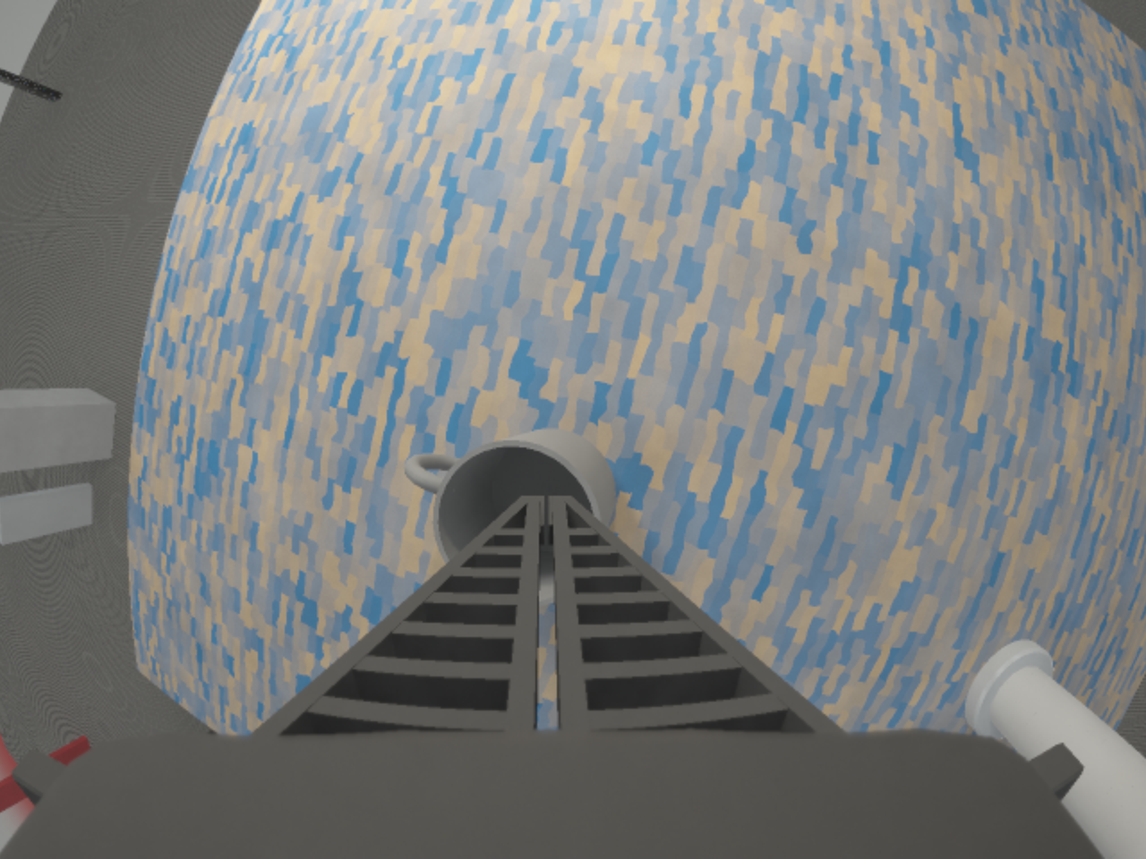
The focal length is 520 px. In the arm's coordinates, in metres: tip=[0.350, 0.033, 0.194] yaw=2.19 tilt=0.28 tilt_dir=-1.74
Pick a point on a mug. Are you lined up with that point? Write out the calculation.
Mug: pixel (509, 480)
Where the gripper would land: (610, 439)
Offset right in the image ~ -0.068 m
Offset up in the image ~ -0.028 m
Image right, in the arm's axes = (cos(yaw), sin(yaw)) = (cos(2.19), sin(2.19)) = (-0.580, 0.814)
Image up, in the arm's axes = (-sin(yaw), cos(yaw)) = (-0.814, -0.580)
Move = offset right * image right + offset up * image up = -0.068 * (-0.580, 0.814) + (-0.028) * (-0.814, -0.580) = (0.062, -0.039) m
New position = tip + move = (0.350, 0.033) + (0.062, -0.039) = (0.412, -0.006) m
Length of the move = sqrt(0.062**2 + (-0.039)**2) = 0.073 m
Lined up (within 0.02 m)? 0.073 >= 0.02, so no
